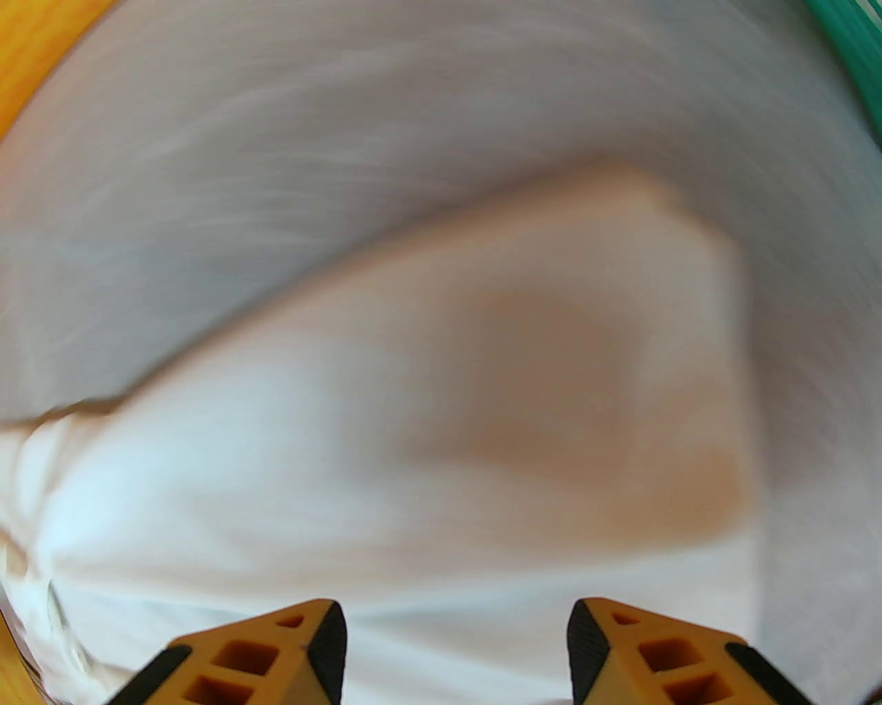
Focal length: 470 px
(1) Tell me the gap between the fingertips and the shirt @ (413, 447). Report lengths in metres.
Solution: Roughly 0.058 m
